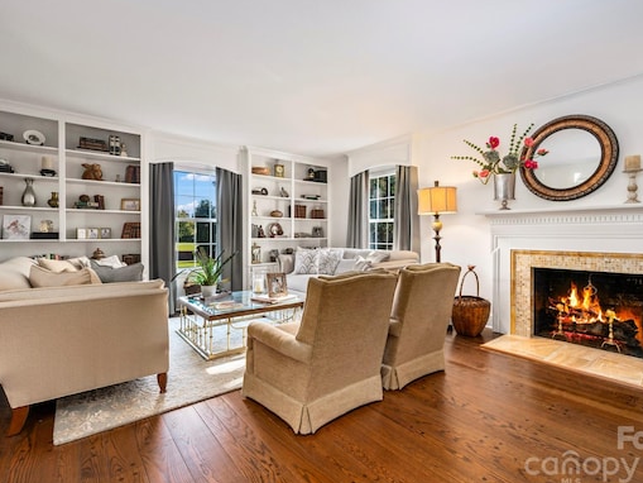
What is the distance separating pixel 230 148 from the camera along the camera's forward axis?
554 centimetres

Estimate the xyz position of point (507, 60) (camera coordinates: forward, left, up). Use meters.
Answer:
(2.64, -1.50, 1.46)

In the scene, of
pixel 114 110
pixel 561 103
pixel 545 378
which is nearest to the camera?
pixel 545 378

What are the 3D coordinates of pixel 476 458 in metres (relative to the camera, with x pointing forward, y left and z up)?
(1.79, -0.82, -1.13)

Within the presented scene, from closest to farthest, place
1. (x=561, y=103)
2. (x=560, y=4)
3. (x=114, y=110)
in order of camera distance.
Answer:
(x=560, y=4), (x=561, y=103), (x=114, y=110)

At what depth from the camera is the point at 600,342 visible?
131 inches

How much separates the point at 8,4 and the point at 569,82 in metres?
4.31

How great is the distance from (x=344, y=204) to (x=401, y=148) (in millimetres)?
1659

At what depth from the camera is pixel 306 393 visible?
2055 millimetres

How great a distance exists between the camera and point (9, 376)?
2.10 meters

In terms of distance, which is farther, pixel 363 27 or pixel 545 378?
pixel 545 378

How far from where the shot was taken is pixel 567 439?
6.30 ft

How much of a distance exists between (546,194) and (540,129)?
70cm

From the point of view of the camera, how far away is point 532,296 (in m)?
3.69

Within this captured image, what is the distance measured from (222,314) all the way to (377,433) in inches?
65.7

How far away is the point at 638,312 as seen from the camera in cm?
309

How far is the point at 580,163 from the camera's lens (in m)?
3.27

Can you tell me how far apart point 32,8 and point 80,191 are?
283cm

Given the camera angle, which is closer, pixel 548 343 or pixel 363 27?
pixel 363 27

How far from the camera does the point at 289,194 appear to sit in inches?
248

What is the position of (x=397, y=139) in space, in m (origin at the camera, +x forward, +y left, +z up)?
(5.01, -1.13, 1.50)

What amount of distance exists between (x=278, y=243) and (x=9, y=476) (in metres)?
4.63
